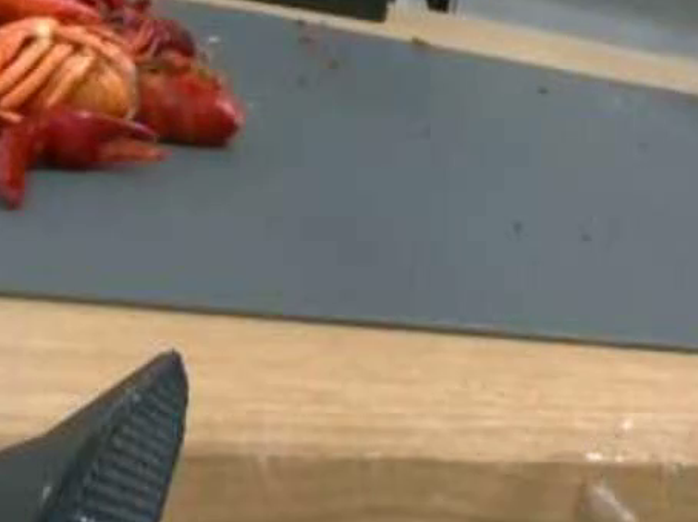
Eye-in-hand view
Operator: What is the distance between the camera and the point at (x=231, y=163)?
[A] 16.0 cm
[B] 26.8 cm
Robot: B
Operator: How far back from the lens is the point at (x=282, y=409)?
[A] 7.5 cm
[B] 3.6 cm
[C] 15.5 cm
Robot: C
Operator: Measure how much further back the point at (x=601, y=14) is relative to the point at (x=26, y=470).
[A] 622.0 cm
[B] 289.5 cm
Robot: B
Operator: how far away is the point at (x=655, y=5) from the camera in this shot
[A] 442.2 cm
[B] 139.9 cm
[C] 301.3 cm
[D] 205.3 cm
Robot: C
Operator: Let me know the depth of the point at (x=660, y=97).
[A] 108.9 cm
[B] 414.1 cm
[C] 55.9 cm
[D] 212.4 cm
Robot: C
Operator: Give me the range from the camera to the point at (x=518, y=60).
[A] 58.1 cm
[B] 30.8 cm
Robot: A
